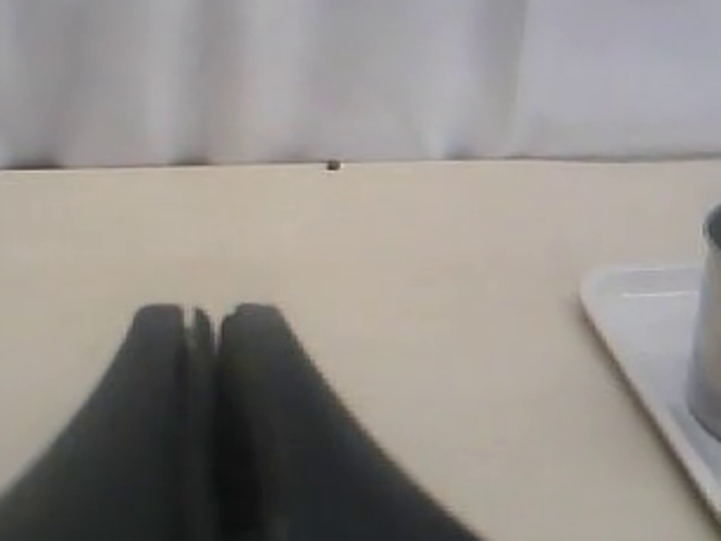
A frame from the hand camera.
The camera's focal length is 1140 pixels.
camera-to-point [288, 73] distance (millimeters) = 666
point [621, 253] distance to camera (millimeters) = 616
camera-to-point [435, 229] distance (millimeters) = 631
point [351, 299] distance from point [465, 103] (millimeters) = 187
depth separation point [351, 299] to point [465, 103] (millimeters) = 131
point [288, 73] / point [435, 229] distance (millimeters) = 128
point [47, 362] observed depth (millimeters) = 503
point [299, 530] depth (millimeters) = 77
